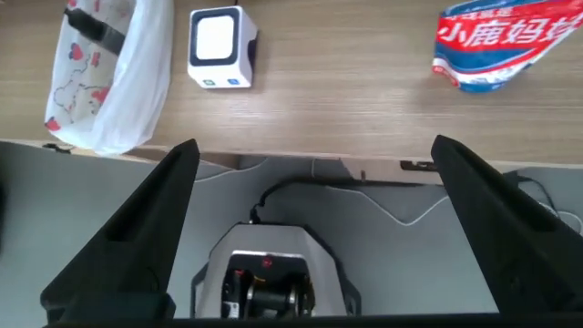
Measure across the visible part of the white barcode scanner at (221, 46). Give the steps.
Physical size ≈ 10.6 cm
Opposite edges: (189, 45), (255, 48)
Apparent size = √((255 − 189)² + (48 − 45)²) = 66 px
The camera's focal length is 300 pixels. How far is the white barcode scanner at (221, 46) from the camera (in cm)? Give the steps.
Depth = focal length × physical size ÷ apparent size = 300 × 10.6 ÷ 66 = 48.2 cm
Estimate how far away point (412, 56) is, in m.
0.438
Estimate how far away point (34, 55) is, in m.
0.661
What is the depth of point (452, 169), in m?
0.106
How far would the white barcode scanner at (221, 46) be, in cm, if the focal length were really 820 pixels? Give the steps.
Depth = focal length × physical size ÷ apparent size = 820 × 10.6 ÷ 66 = 131.7 cm
